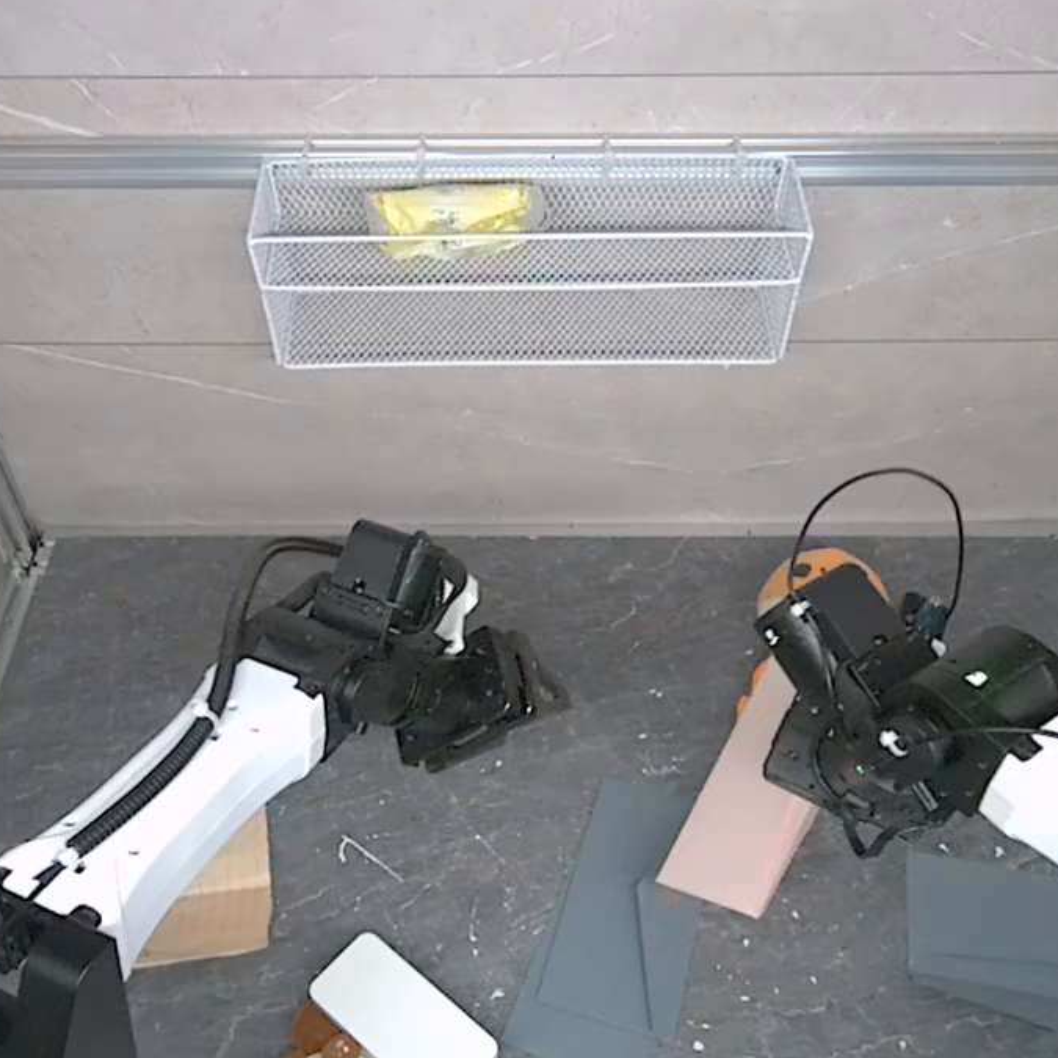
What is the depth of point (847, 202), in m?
0.99
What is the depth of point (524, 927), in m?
0.95
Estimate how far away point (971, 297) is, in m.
1.06
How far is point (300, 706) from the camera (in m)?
0.59
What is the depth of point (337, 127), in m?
0.94
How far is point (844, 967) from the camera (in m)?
0.93
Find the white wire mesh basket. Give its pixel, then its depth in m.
(387, 260), 0.907 m
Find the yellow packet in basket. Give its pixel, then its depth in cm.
(425, 221), 85.5 cm
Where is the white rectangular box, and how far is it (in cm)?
(420, 1039), 83.4 cm
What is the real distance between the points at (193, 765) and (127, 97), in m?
0.63
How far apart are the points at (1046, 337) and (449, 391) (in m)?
0.58
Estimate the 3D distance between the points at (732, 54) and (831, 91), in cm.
8.9
